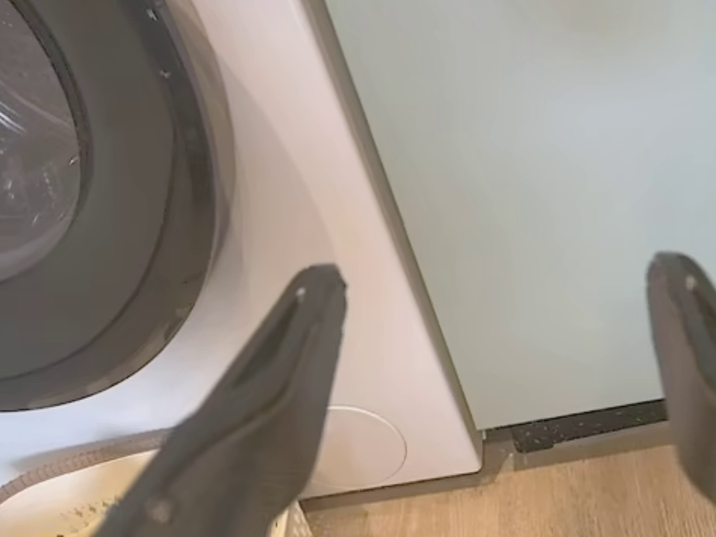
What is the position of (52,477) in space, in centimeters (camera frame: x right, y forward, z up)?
(-24.9, 68.8, -17.1)

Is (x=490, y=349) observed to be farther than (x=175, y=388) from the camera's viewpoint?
No

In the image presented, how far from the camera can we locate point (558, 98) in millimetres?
433

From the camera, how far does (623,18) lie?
1.300 feet

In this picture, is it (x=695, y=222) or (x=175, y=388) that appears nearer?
(x=695, y=222)

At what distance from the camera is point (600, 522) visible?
61.1 cm

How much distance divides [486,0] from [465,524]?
45.1cm

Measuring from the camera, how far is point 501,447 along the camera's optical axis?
66.4 cm

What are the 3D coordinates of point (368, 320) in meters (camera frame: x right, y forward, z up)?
(0.009, 0.567, -0.039)

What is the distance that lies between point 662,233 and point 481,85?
16.8cm

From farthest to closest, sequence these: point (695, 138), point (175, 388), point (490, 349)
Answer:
1. point (175, 388)
2. point (490, 349)
3. point (695, 138)

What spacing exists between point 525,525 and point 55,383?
1.266 feet

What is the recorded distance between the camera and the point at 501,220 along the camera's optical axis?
494 mm

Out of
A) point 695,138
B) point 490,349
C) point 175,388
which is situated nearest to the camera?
point 695,138

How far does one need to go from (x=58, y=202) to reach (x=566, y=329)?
37.6 cm

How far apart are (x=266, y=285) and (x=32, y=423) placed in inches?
10.52

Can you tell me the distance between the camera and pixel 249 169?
1.631 ft

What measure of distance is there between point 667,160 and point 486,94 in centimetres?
12.7

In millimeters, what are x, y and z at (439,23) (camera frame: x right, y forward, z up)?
(46, 415, 141)

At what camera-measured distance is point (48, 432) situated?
69.4cm

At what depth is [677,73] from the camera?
411mm

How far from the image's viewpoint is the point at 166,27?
1.355 ft
